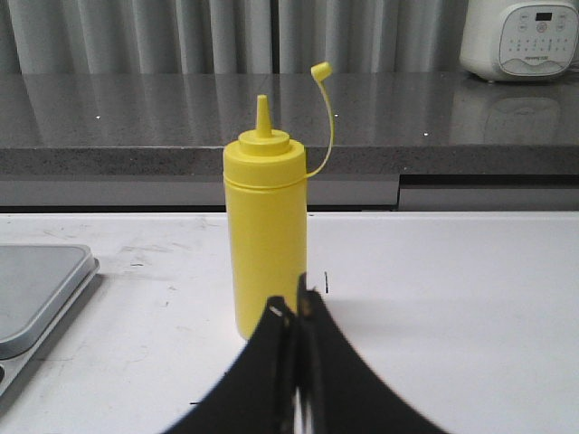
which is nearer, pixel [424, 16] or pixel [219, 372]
Pixel [219, 372].
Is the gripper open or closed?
The gripper looks closed.
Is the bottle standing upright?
Yes, it is.
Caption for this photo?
Yellow squeeze bottle on a white surface
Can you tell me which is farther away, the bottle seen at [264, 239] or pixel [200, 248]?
Pixel [200, 248].
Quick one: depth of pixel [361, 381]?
7.4 cm.
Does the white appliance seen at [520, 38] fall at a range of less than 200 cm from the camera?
Yes.
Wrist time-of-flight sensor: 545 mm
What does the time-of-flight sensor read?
The time-of-flight sensor reads 545 mm.
